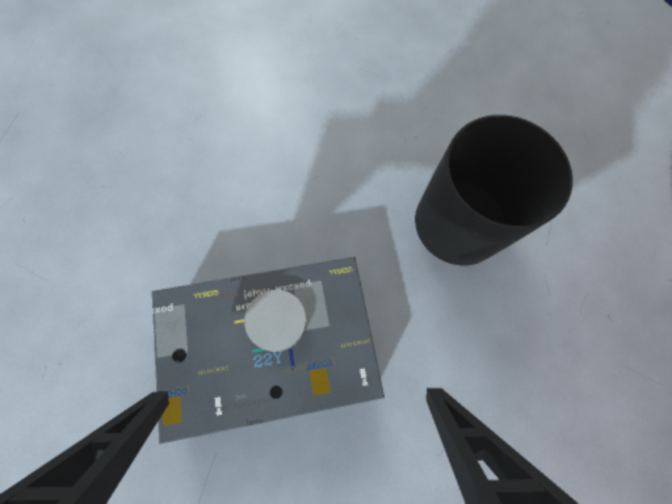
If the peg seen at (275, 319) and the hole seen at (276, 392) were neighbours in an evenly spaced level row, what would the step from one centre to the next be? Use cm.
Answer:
2.6 cm
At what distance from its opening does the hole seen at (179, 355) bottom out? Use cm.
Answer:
0.5 cm
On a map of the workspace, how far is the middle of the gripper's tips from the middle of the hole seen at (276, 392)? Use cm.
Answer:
1.0 cm
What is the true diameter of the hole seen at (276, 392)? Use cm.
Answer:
0.5 cm
